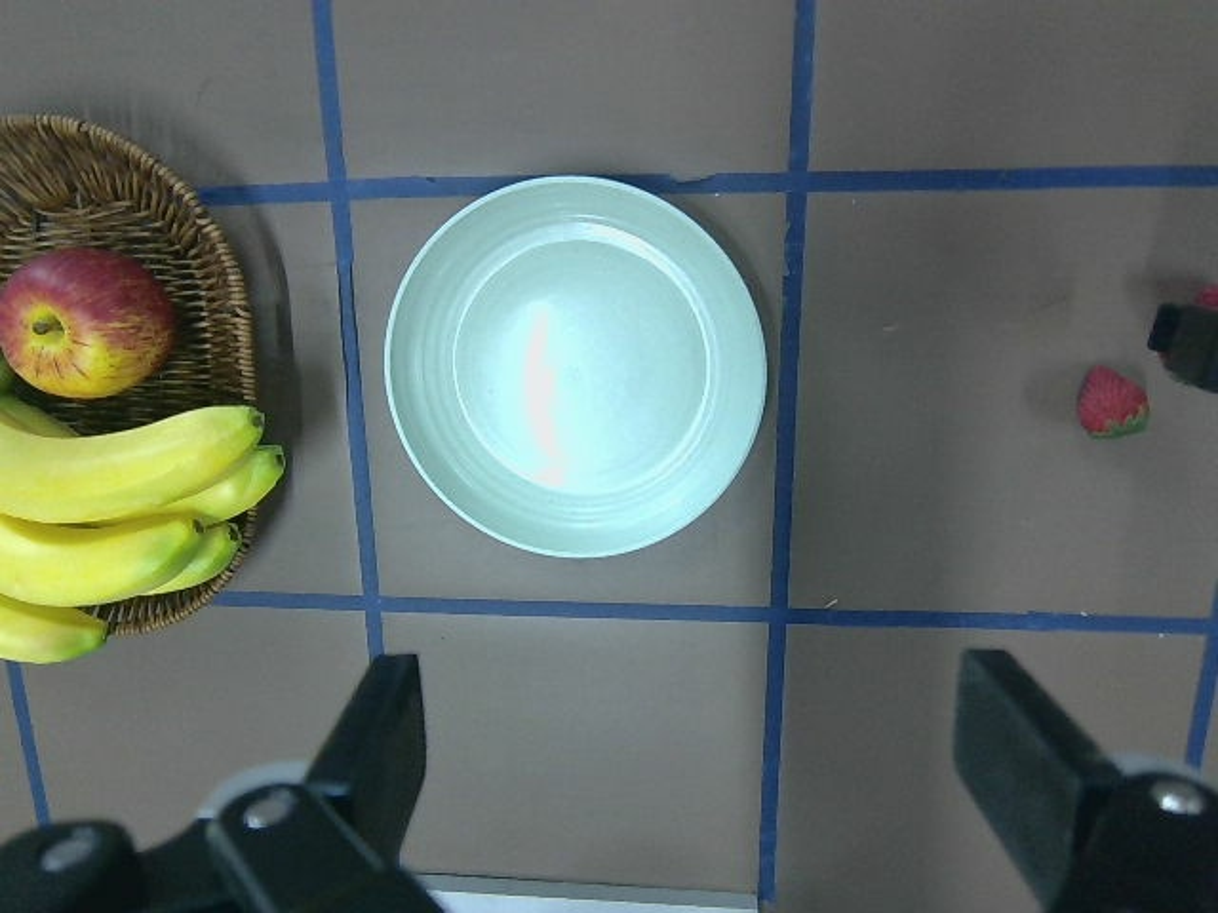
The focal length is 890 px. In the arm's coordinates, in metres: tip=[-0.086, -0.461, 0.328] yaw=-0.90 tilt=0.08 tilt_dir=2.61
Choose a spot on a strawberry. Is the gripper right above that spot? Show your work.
Strawberry: pixel (1114, 407)
Where the gripper would land: (703, 386)
Offset right in the picture ≈ 0.201 m
Offset up in the picture ≈ -0.009 m
Picture right, in the arm's axes = (cos(yaw), sin(yaw)) = (cos(-0.90), sin(-0.90)) = (0.622, -0.783)
Picture up, in the arm's axes = (-sin(yaw), cos(yaw)) = (0.783, 0.622)
Move = offset right × picture right + offset up × picture up = 0.201 × (0.622, -0.783) + (-0.009) × (0.783, 0.622) = (0.118, -0.163) m
New position = tip + move = (-0.086, -0.461) + (0.118, -0.163) = (0.032, -0.624) m
Length of the move = √(0.118² + (-0.163)²) = 0.201 m
Lined up (within 0.02 m)? 0.201 ≥ 0.02, so no
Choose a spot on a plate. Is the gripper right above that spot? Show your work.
Plate: pixel (577, 350)
Where the gripper would land: (703, 386)
Offset right in the picture ≈ -0.068 m
Offset up in the picture ≈ 0.018 m
Picture right, in the arm's axes = (cos(yaw), sin(yaw)) = (cos(-0.90), sin(-0.90)) = (0.622, -0.783)
Picture up, in the arm's axes = (-sin(yaw), cos(yaw)) = (0.783, 0.622)
Move = offset right × picture right + offset up × picture up = -0.068 × (0.622, -0.783) + 0.018 × (0.783, 0.622) = (-0.028, 0.064) m
New position = tip + move = (-0.086, -0.461) + (-0.028, 0.064) = (-0.114, -0.397) m
Length of the move = √((-0.028)² + 0.064²) = 0.070 m
Lined up (within 0.02 m)? 0.070 ≥ 0.02, so no
